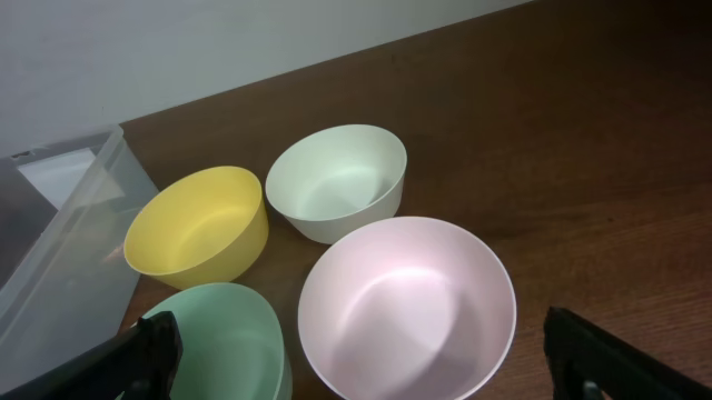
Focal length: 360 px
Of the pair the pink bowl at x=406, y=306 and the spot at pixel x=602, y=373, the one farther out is the pink bowl at x=406, y=306.
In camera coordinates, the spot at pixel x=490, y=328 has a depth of 20.9 cm.
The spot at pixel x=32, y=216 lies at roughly 39.2 cm from the camera.
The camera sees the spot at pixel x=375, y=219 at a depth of 27.0 cm.
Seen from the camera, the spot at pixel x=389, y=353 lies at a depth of 22.5 cm.
